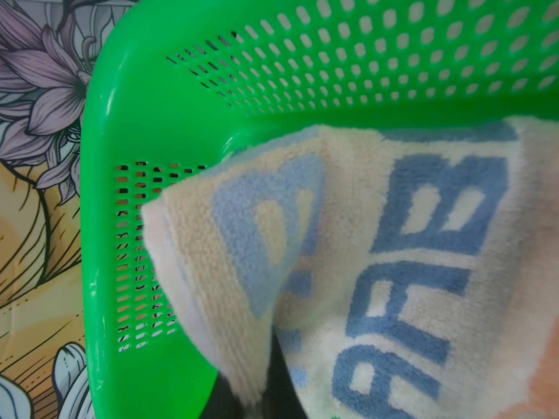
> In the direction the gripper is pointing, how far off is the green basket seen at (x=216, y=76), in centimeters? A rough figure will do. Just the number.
8
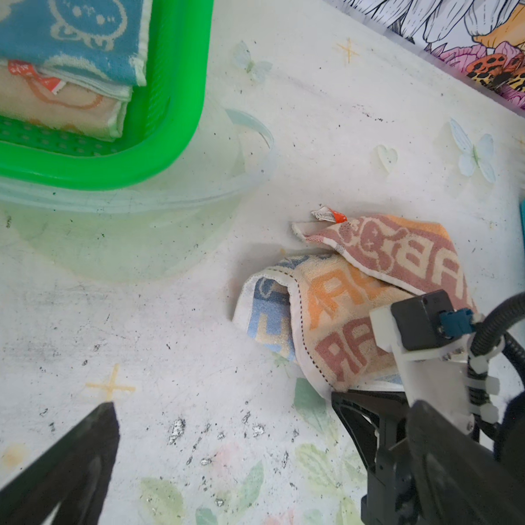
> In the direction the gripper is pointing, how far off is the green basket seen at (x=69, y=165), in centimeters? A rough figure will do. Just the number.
9
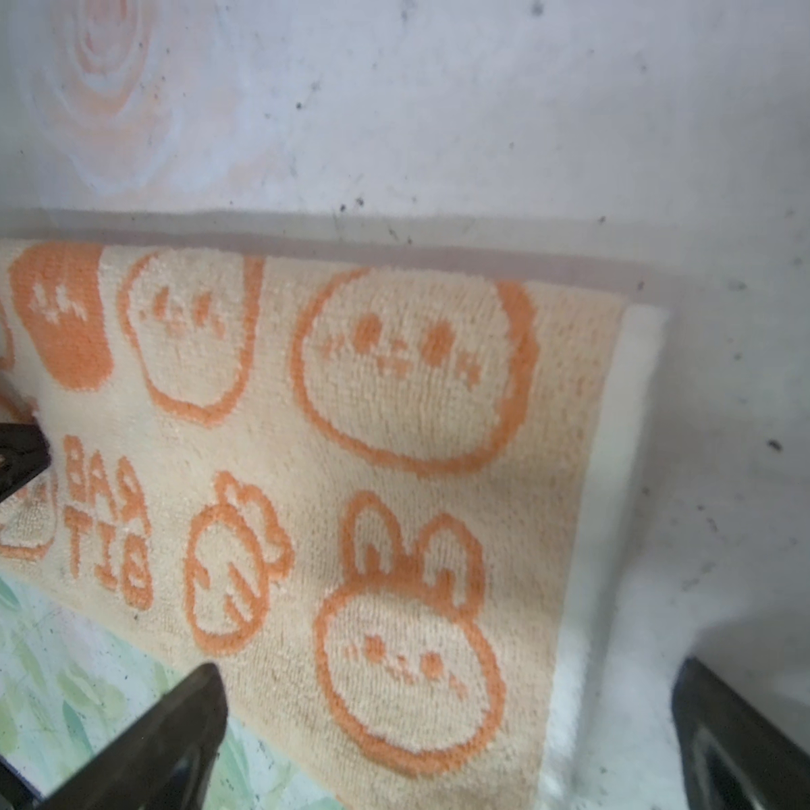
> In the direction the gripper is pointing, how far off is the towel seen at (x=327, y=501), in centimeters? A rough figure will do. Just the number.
3
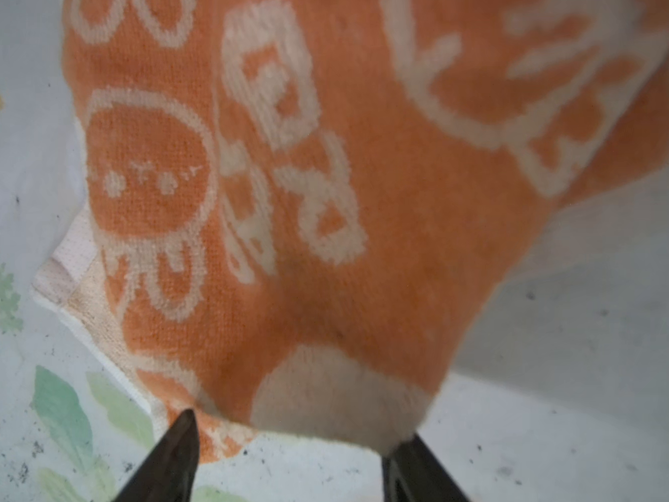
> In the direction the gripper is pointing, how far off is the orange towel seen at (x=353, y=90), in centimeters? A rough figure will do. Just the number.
1
